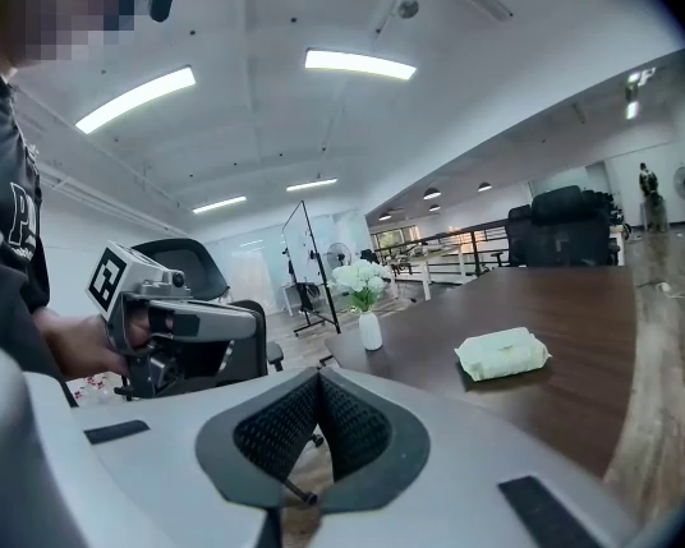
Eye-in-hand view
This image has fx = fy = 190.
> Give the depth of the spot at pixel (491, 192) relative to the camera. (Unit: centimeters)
468
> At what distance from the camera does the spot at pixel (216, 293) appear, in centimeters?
47
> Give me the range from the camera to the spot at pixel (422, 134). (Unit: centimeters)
301
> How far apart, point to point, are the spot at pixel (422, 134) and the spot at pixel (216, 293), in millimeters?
4094
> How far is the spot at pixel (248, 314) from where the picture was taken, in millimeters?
168
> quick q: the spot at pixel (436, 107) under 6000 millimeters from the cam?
Yes
